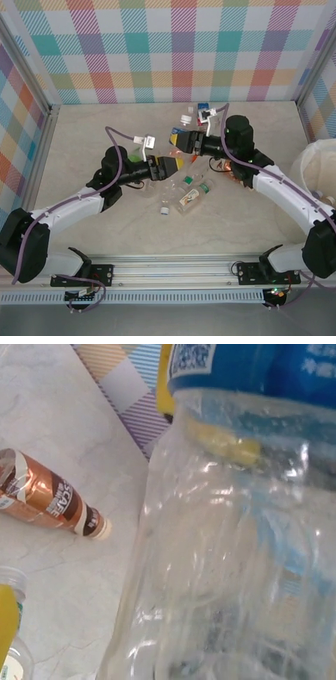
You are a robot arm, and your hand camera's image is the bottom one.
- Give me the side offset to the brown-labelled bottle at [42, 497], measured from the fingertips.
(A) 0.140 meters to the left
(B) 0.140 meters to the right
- A
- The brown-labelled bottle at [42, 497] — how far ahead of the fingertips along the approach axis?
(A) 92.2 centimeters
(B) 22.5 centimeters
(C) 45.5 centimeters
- B
